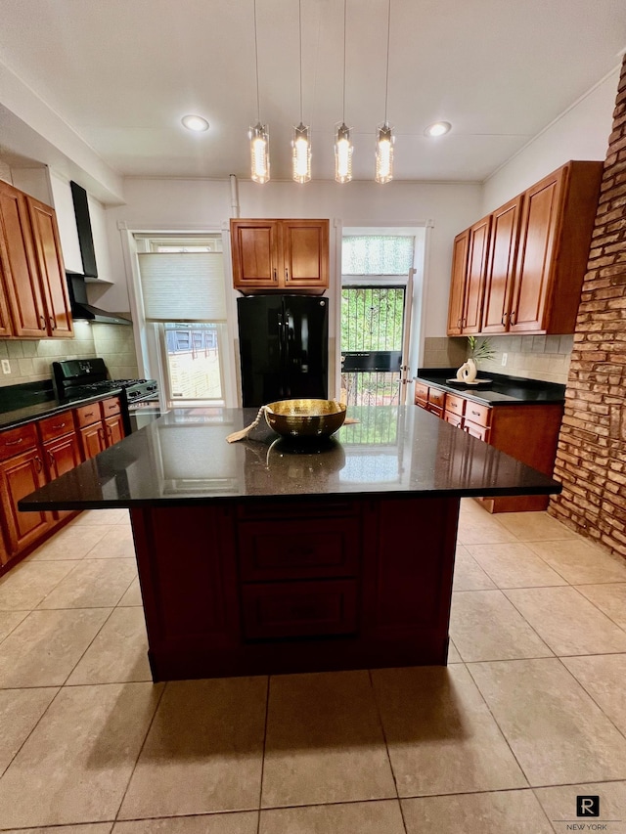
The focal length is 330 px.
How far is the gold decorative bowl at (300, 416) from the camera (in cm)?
133.9
